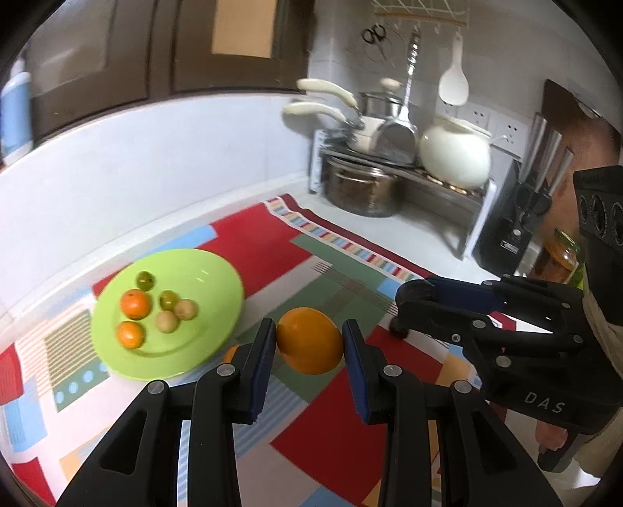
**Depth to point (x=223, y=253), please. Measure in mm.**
362 mm

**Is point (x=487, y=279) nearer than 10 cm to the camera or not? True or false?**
false

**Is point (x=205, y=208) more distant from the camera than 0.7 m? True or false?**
false

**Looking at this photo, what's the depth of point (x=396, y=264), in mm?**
381 mm

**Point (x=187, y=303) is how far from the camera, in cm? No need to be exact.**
25 cm

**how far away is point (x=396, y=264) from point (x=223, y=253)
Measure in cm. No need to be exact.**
28 cm

